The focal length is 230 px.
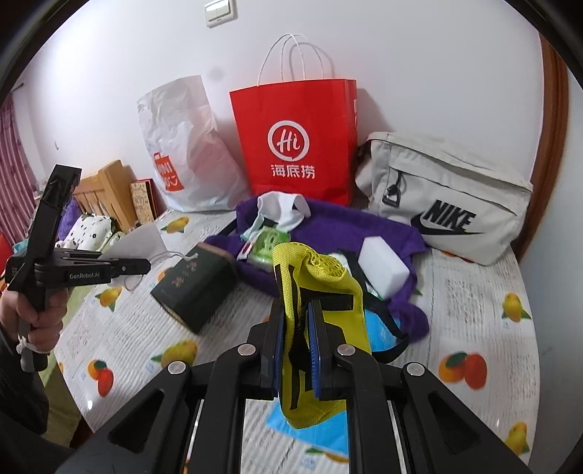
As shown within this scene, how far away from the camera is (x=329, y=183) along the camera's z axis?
43.6 centimetres

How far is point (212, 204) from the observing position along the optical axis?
1.656ft

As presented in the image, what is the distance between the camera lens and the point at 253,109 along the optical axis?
38.8 centimetres

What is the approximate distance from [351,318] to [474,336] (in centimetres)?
26.3

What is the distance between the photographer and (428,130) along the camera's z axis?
39.0 centimetres

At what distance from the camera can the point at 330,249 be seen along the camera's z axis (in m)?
0.391

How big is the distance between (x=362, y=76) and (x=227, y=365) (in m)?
0.520

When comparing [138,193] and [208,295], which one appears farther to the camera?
[138,193]

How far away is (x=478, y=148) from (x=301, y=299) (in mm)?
539

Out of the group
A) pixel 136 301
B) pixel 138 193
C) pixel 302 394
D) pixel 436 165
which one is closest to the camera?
pixel 302 394

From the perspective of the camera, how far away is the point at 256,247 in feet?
1.191

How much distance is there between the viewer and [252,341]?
3.21 inches

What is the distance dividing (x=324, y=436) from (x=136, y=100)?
3.309 ft

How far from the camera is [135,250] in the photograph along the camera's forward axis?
21.7 centimetres

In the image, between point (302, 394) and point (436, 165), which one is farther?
point (436, 165)

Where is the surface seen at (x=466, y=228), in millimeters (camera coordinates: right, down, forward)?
(298, -19, 301)

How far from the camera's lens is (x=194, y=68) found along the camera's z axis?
458 millimetres

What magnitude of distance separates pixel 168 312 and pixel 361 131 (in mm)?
523

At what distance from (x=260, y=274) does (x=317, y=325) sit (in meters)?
0.244

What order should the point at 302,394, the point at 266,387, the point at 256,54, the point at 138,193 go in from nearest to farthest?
the point at 266,387
the point at 302,394
the point at 256,54
the point at 138,193

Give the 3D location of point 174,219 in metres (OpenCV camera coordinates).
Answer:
(-0.309, -0.049, 0.540)

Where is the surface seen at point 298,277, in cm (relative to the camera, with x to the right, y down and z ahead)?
(0.4, 2.3, 12.4)

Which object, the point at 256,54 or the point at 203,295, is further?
the point at 256,54
